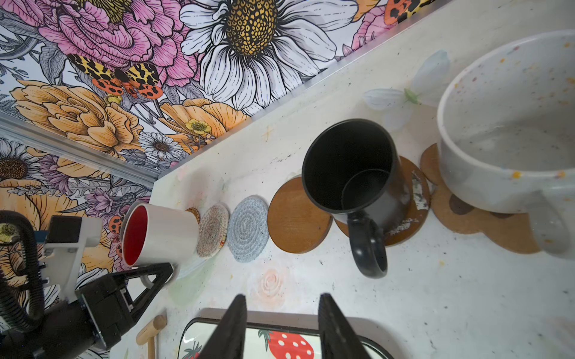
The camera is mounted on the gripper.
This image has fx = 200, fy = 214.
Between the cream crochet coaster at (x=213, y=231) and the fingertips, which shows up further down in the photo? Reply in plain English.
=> The fingertips are further down in the photo.
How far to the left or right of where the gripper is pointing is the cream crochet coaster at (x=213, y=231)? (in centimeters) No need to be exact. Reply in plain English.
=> The lateral move that lines the hand up with the cream crochet coaster at (x=213, y=231) is 14 cm left.
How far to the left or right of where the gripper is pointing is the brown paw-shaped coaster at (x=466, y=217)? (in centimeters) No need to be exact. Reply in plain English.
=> The lateral move that lines the hand up with the brown paw-shaped coaster at (x=466, y=217) is 18 cm right.
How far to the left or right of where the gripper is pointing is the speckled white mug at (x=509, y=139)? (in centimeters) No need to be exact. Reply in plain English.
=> The lateral move that lines the hand up with the speckled white mug at (x=509, y=139) is 21 cm right.
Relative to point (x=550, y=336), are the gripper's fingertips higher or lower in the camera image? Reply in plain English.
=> In the camera image, the gripper's fingertips appear higher than point (x=550, y=336).
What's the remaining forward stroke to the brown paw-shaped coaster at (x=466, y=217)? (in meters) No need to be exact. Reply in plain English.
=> The axial distance from the jaws to the brown paw-shaped coaster at (x=466, y=217) is 0.10 m.
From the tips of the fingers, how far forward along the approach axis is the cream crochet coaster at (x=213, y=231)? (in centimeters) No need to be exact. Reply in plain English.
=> The axial distance from the jaws to the cream crochet coaster at (x=213, y=231) is 27 cm.
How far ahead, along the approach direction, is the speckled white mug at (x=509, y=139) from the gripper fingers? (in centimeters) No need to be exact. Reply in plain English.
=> Only counting the approach direction, the speckled white mug at (x=509, y=139) is forward of the fingertip plane by 12 cm.
